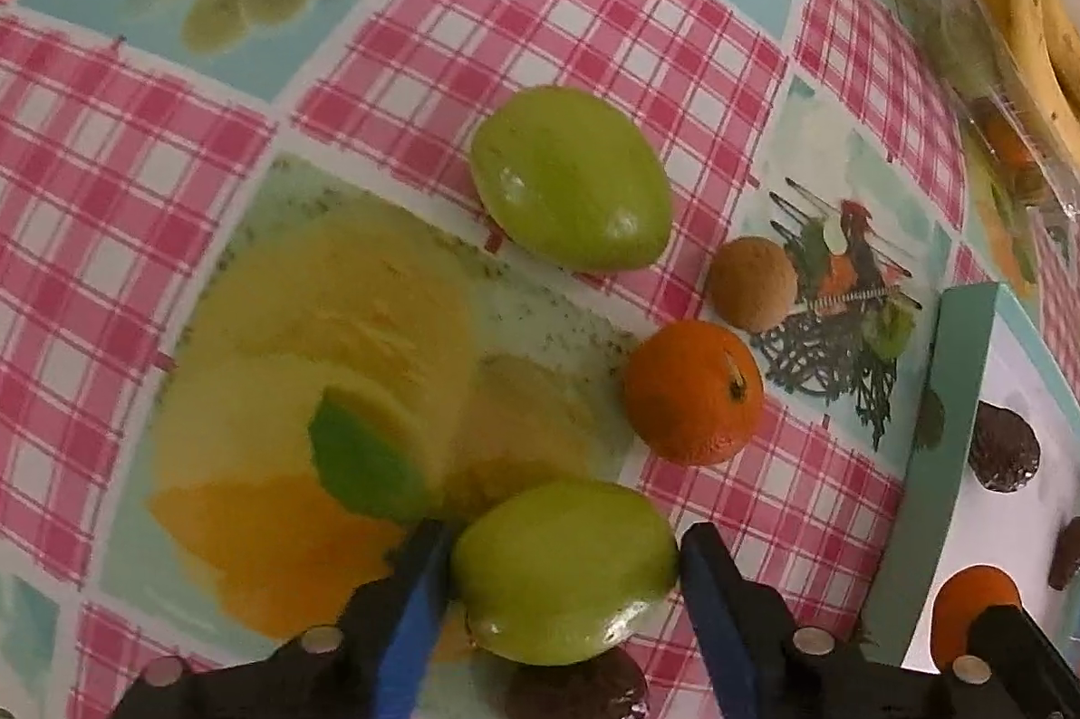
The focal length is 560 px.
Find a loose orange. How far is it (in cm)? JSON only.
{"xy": [695, 390], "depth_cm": 12.4}
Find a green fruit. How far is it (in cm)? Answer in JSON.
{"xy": [565, 571], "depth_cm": 10.4}
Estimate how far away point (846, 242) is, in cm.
18.5
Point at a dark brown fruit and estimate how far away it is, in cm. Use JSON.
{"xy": [577, 714], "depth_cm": 11.4}
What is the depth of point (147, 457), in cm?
10.0
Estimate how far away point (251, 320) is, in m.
0.11
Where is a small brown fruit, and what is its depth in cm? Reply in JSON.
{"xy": [751, 282], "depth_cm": 14.2}
